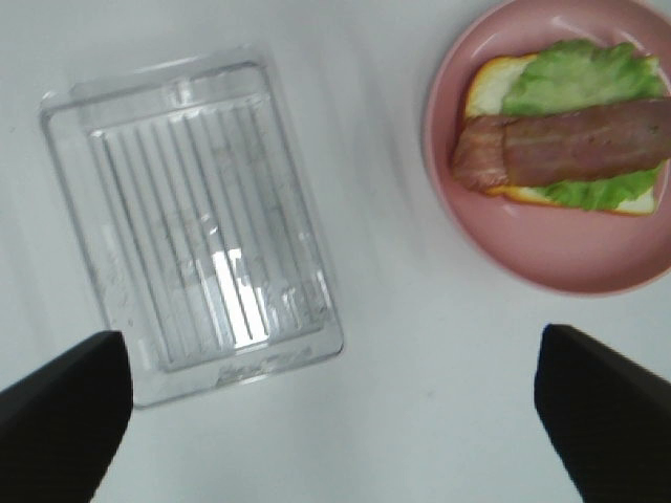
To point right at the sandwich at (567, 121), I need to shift 0.15 m right and 0.02 m up.
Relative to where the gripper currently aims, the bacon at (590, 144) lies 0.17 m right and 0.00 m up.
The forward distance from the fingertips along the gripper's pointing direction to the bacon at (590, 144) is 0.23 m.
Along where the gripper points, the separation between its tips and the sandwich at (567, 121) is 0.23 m.
